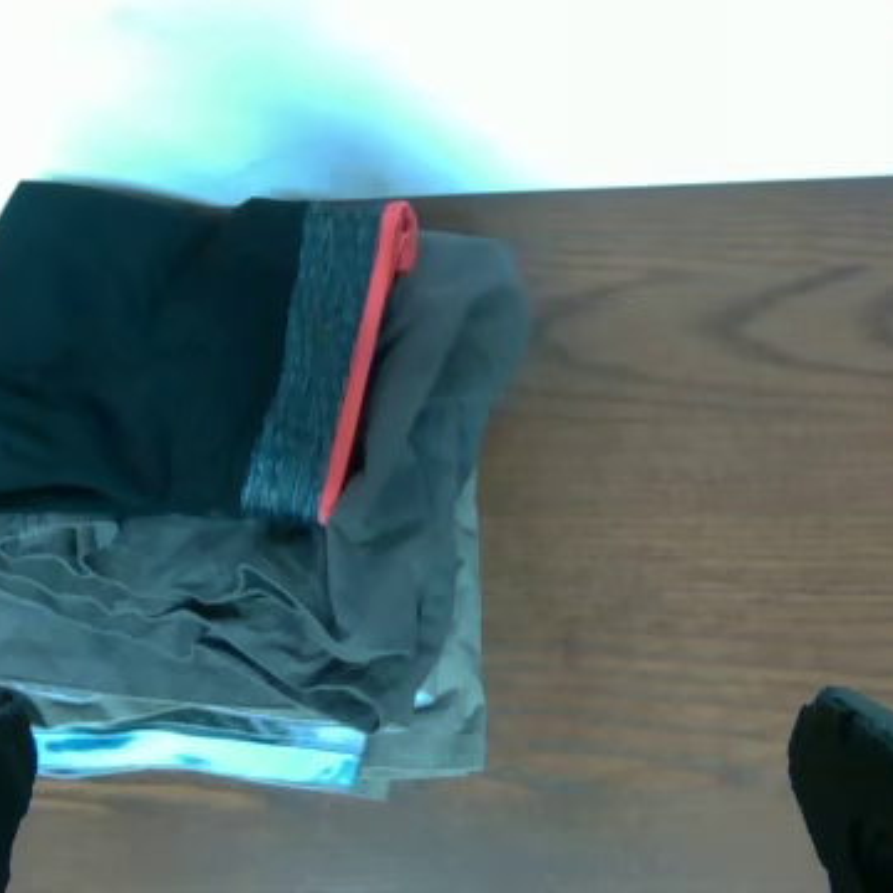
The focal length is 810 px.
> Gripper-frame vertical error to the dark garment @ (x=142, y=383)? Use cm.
7.1 cm down
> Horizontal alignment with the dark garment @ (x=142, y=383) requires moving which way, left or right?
left
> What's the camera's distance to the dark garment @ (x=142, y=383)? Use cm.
38.8 cm
